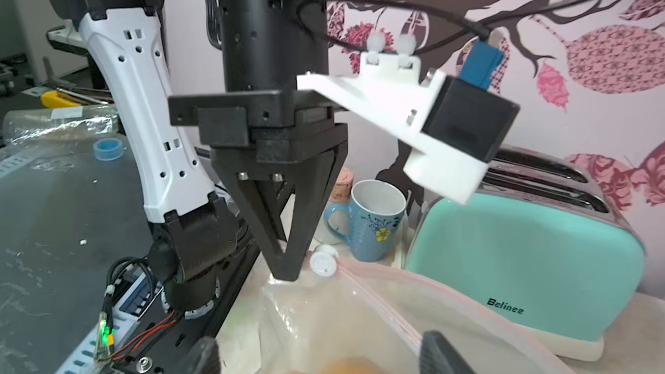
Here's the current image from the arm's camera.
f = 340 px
[request] how wide is the blue mug, more than 88 millimetres? (Y/N)
[reply] Y
[request] Depth of the blue mug from the viewer?
[reply] 536 millimetres
